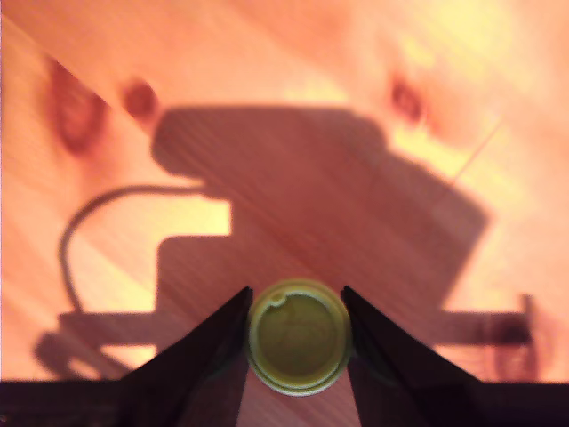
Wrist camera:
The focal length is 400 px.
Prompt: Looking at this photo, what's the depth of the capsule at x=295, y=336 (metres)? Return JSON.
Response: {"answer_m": 0.113}

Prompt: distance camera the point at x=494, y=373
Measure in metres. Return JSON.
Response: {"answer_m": 0.155}

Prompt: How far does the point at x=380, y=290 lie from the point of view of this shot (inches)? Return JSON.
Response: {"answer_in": 6.2}

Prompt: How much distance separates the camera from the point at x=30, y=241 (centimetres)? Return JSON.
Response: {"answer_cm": 15.9}

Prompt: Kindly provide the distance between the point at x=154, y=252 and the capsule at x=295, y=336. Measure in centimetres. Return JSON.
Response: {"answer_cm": 7.4}

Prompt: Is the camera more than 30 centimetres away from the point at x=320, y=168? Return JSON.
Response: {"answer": false}

